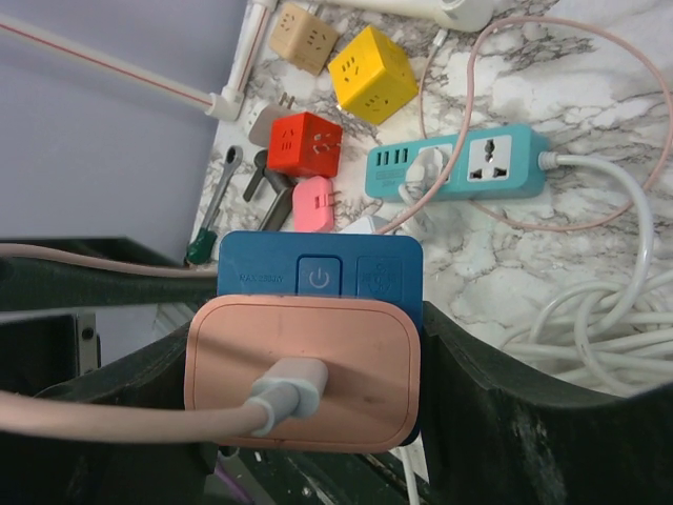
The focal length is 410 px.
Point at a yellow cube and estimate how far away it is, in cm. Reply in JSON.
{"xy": [372, 74], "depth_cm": 37.7}
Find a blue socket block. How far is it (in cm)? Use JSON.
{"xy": [496, 167], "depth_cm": 31.1}
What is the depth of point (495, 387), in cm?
7.0
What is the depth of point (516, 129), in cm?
30.2
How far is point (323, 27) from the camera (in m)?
0.480
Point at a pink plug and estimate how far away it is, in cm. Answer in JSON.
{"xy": [313, 194], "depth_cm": 48.2}
